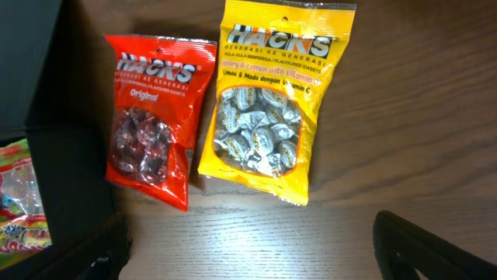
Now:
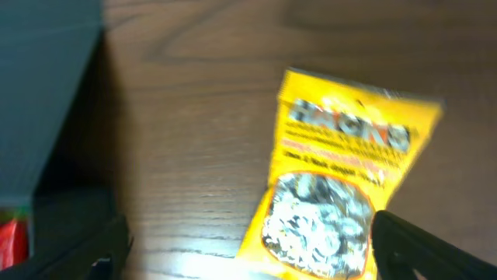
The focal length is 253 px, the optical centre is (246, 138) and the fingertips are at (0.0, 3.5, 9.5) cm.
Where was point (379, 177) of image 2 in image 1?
[301, 83]
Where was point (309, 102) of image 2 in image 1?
[245, 25]
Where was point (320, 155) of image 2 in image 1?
[252, 70]
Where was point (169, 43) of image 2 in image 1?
out of view
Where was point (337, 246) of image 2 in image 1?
[271, 146]
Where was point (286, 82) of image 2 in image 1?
[227, 11]
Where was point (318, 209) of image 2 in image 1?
[253, 117]
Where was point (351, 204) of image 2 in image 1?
[282, 110]
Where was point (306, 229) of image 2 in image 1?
[247, 135]
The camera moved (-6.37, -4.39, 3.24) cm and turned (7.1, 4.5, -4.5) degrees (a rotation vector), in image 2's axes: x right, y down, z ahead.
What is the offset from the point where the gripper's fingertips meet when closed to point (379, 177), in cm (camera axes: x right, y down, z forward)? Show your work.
In image 1: (301, 83)
Lens distortion: small
With the camera's turn undone = (301, 83) rotated by (-7.1, -4.5, 4.5) degrees = (282, 119)
Disparity in x = 282 − 379 = -97 px
Pixels from centre = 282 − 246 = 36 px
Depth = (focal length × move right − pixels from centre × move ahead) / disparity = (253 × (-6.37) − 36 × 3.24) / (-97) = (-1611.61 − 116.64) / (-97) = -1728.25 / (-97) = 17.8 cm
Right of the camera = (x − centre x) × depth / focal length = (379 − 246) × 17.8 / 253 = 9.4 cm
Down from the camera = (y − centre y) × depth / focal length = (177 − 138) × 17.8 / 253 = 2.7 cm
Offset = (right, down, depth) − fingertips = (9.4, 2.7, 17.8) − (0.0, 3.5, 9.5) = (9.4, -0.8, 8.3) cm
Would the fingertips close on that exact spot? no
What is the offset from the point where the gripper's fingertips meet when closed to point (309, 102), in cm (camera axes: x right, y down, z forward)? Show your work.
In image 1: (245, 25)
Lens distortion: small
With the camera's turn undone = (245, 25) rotated by (-7.1, -4.5, 4.5) degrees = (233, 60)
Disparity in x = 233 − 309 = -76 px
Pixels from centre = 233 − 246 = -13 px
Depth = (focal length × move right − pixels from centre × move ahead) / disparity = (253 × (-6.37) − (-13) × 3.24) / (-76) = (-1611.61 − (-42.12)) / (-76) = -1569.49 / (-76) = 20.7 cm
Right of the camera = (x − centre x) × depth / focal length = (309 − 246) × 20.7 / 253 = 5.2 cm
Down from the camera = (y − centre y) × depth / focal length = (102 − 138) × 20.7 / 253 = -2.9 cm
Offset = (right, down, depth) − fingertips = (5.2, -2.9, 20.7) − (0.0, 3.5, 9.5) = (5.2, -6.4, 11.2) cm
Would the fingertips close on that exact spot? no
